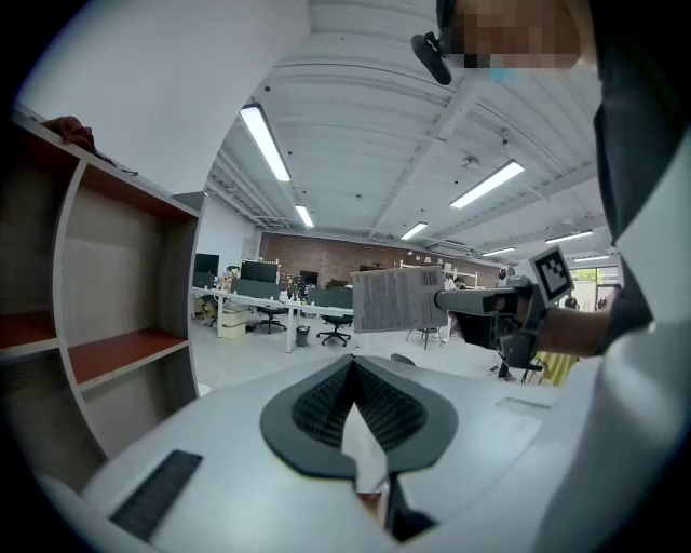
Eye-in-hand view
Question: what depth is point <235, 298> at
Answer: about 2.26 m

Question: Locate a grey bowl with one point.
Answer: I can't tell, because I don't see any grey bowl.

Question: Where in the image can you see any box?
Answer: <395, 299>

